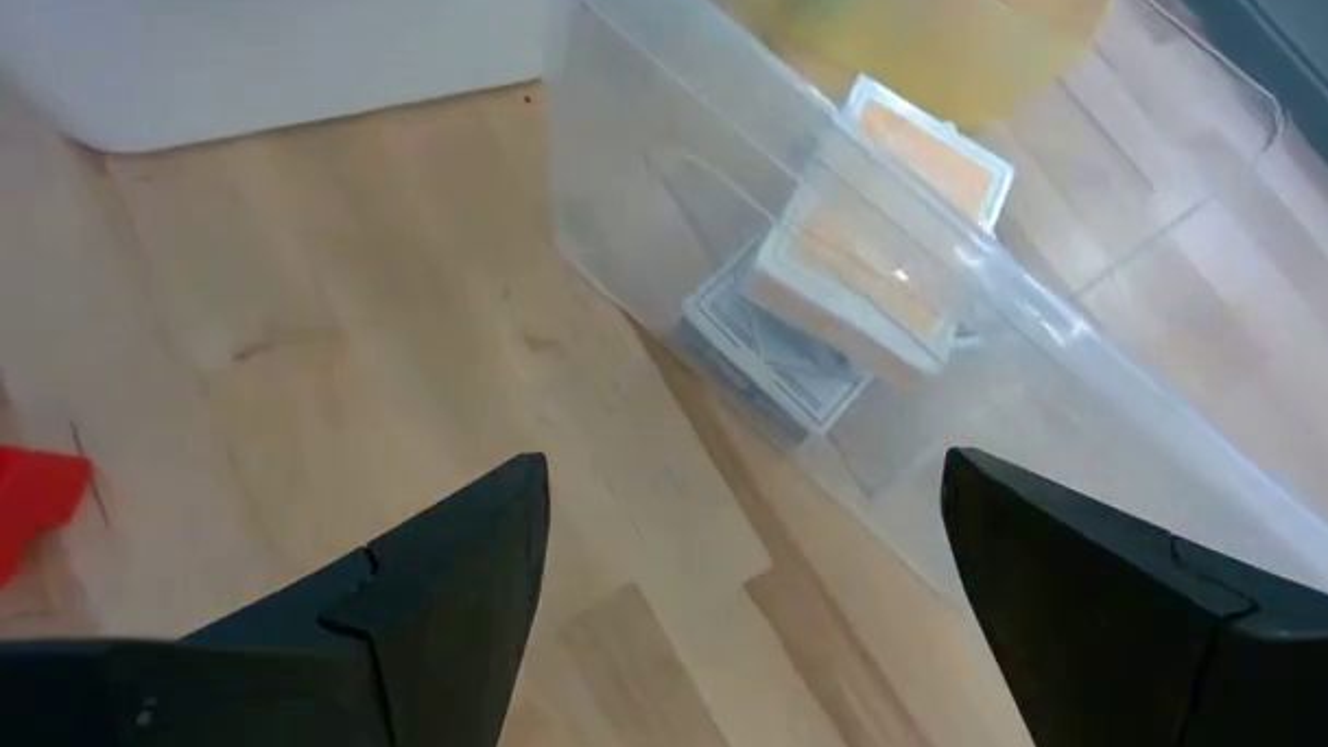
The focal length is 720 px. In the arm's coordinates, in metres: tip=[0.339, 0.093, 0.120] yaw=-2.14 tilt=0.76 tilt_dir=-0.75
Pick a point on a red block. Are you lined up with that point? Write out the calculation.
Red block: at (46, 479)
Spot straight below the gripper: (661, 579)
Gap right in the picture ≈ -0.166 m
Gap up in the picture ≈ 0.018 m
Picture right, in the arm's axes = (cos(yaw), sin(yaw)) = (cos(-2.14), sin(-2.14)) = (-0.539, -0.842)
Picture up, in the arm's axes = (-sin(yaw), cos(yaw)) = (0.842, -0.539)
Move = gap right × picture right + gap up × picture up = -0.166 × (-0.539, -0.842) + 0.018 × (0.842, -0.539) = (0.105, 0.130) m
New position = tip + move = (0.339, 0.093) + (0.105, 0.130) = (0.444, 0.223) m
Distance to move = √(0.105² + 0.130²) = 0.167 m
Lined up (within 0.02 m)? 0.167 ≥ 0.02, so no
